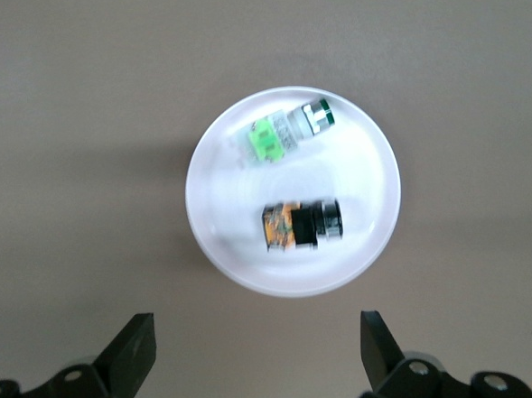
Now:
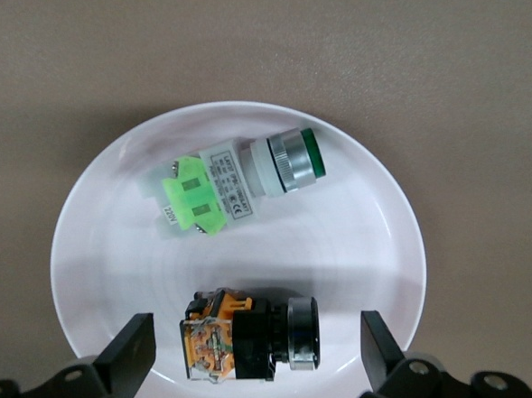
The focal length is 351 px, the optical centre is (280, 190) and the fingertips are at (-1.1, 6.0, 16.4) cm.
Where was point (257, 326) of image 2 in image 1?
[305, 214]
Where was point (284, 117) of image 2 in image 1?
[309, 94]
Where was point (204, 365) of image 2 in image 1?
[277, 241]
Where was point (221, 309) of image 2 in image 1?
[283, 209]
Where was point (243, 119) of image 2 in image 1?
[286, 97]
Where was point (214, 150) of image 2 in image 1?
[274, 114]
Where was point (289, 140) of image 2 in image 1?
[313, 106]
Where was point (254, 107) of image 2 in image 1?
[291, 90]
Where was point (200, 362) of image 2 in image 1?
[274, 239]
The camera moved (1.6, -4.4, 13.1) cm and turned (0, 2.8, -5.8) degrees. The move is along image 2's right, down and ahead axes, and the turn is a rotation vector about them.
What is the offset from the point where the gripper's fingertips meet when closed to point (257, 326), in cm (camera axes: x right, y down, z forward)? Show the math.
Same point in image 1: (305, 214)
Lens distortion: small
With the camera's turn undone = (305, 214) rotated by (0, -2.8, 5.8) degrees = (285, 215)
Disparity in y = 215 - 326 = -111 px
Pixels from centre = 215 - 190 = 25 px
Depth = (focal length * move down - pixels from centre * move ahead) / disparity = (351 * (-4.4) - 25 * 13.1) / (-111) = (-1544.4 - 327.5) / (-111) = -1871.9 / (-111) = 16.9 cm
Right of the camera = (x - centre x) * depth / focal length = (257 - 280) * 16.9 / 351 = -1.1 cm
Down from the camera = (y - centre y) * depth / focal length = (326 - 190) * 16.9 / 351 = 6.5 cm
Offset = (right, down, depth) - fingertips = (-1.1, 6.5, 16.9) - (-1.1, 6.0, 16.4) = (0.0, 0.5, 0.5) cm
Between the fingers? yes
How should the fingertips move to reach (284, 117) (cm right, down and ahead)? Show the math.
Same point in image 1: (309, 94)
Lens distortion: small
With the camera's turn undone = (309, 94) rotated by (0, -2.8, 5.8) degrees = (301, 97)
Disparity in y = 97 - 117 = -20 px
Pixels from centre = 97 - 190 = -93 px
Depth = (focal length * move down - pixels from centre * move ahead) / disparity = (351 * (-4.4) - (-93) * 13.1) / (-20) = (-1544.4 - (-1218.3)) / (-20) = -326.1 / (-20) = 16.3 cm
Right of the camera = (x - centre x) * depth / focal length = (284 - 280) * 16.3 / 351 = 0.2 cm
Down from the camera = (y - centre y) * depth / focal length = (117 - 190) * 16.3 / 351 = -3.4 cm
Offset = (right, down, depth) - fingertips = (0.2, -3.4, 16.3) - (-1.1, 6.0, 16.4) = (1.3, -9.4, -0.1) cm
Between the fingers? no
